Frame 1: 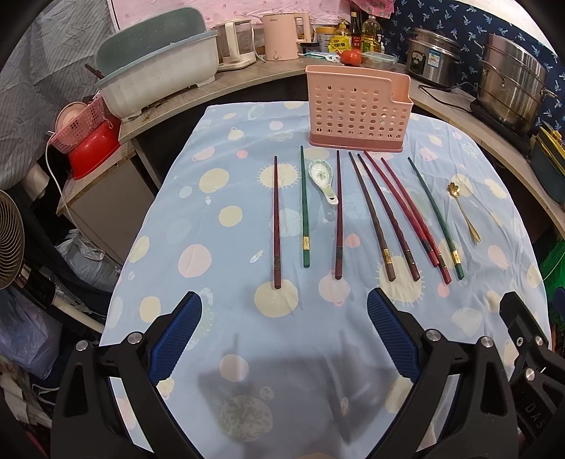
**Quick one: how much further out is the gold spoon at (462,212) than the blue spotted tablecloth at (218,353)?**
0.074 m.

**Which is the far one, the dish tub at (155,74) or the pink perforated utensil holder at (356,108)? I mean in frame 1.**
The dish tub.

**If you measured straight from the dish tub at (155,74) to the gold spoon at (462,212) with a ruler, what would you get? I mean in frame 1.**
0.794 m.

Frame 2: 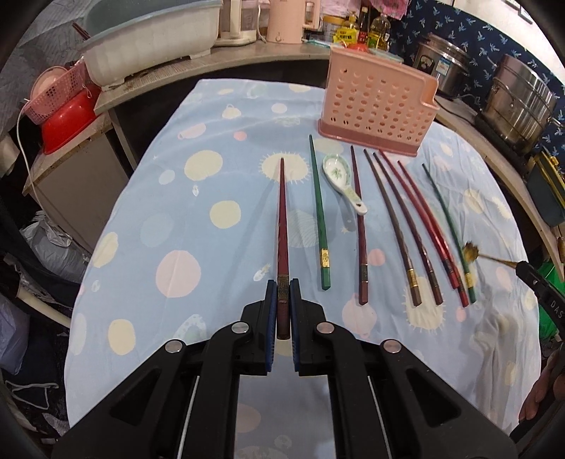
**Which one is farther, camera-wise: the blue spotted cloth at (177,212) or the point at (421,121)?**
The point at (421,121).

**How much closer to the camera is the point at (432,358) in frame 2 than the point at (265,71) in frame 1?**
0.440 m.

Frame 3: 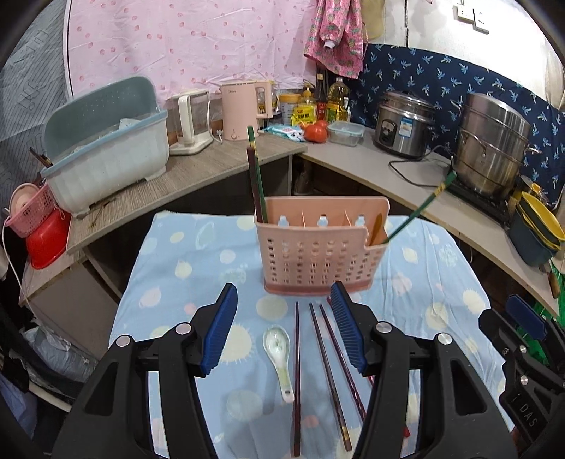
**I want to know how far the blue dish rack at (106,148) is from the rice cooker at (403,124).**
0.958 m.

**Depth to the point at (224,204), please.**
1.028 m.

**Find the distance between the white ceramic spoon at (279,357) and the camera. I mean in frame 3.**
0.260 m.

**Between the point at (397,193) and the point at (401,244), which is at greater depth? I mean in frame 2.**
The point at (397,193).

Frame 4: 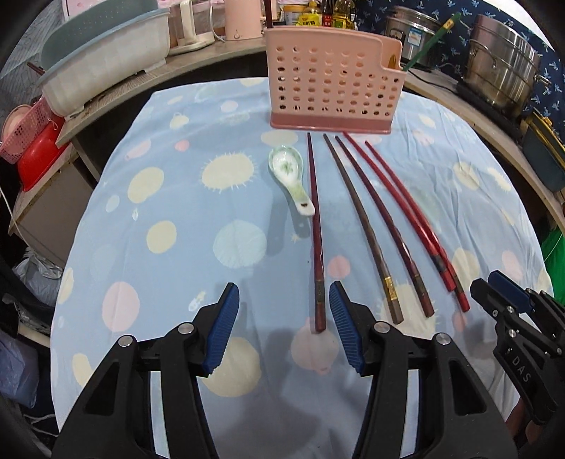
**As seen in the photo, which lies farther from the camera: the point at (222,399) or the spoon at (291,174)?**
The spoon at (291,174).

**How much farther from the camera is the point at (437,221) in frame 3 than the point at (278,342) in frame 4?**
0.323 m.

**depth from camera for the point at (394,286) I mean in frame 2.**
0.194 m.

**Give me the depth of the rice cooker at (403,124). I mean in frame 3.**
0.666 m.

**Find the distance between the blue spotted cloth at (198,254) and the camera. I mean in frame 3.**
0.393 m.

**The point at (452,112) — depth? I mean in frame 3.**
0.665 m.

